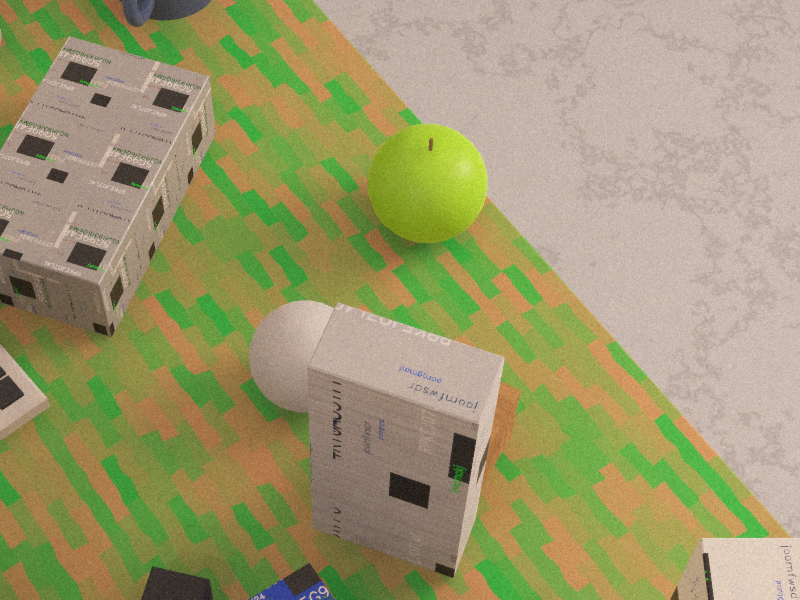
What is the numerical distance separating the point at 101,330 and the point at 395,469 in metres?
0.25

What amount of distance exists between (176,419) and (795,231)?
48.68 inches

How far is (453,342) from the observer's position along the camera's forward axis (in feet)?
2.46

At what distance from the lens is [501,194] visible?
2.00 m

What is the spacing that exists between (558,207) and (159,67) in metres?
1.05

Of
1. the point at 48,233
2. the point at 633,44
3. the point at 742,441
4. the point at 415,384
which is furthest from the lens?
the point at 633,44

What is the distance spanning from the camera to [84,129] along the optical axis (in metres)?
0.97

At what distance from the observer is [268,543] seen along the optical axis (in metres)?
0.90

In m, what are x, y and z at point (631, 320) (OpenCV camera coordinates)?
(0.283, 0.025, 1.903)

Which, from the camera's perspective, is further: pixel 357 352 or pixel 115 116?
pixel 115 116

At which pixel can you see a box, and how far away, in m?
[96,180], 0.953 m

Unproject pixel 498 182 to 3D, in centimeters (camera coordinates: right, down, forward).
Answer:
(12.7, -15.2, 200.8)

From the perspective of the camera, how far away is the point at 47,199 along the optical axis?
0.94m

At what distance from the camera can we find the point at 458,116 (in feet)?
6.77

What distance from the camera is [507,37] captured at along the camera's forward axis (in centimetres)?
214.2

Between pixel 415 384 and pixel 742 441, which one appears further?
pixel 742 441

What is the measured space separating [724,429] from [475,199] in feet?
3.09

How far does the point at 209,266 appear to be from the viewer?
3.269 ft
